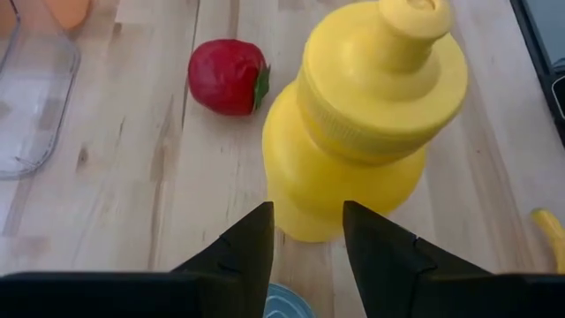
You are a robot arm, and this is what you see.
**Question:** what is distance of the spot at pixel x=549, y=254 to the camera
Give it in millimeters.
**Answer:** 237

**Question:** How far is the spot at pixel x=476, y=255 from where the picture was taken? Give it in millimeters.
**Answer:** 235

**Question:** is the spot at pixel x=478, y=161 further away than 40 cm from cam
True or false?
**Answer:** false

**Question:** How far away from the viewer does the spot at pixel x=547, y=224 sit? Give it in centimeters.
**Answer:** 23.1

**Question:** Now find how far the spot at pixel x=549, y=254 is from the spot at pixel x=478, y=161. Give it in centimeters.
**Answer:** 9.2

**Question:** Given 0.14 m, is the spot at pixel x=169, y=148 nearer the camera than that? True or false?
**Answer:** false

